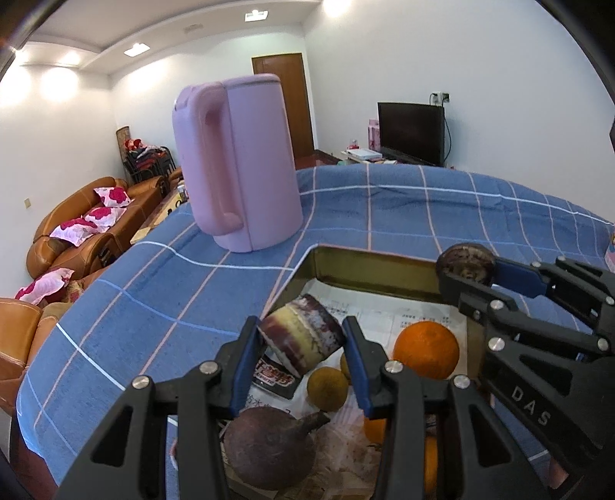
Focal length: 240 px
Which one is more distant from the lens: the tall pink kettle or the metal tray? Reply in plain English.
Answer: My answer is the tall pink kettle.
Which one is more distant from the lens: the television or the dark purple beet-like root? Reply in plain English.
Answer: My answer is the television.
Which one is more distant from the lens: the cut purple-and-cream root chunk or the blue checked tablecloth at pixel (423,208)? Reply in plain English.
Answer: My answer is the blue checked tablecloth.
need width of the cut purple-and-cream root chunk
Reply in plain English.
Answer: Roughly 29 mm.
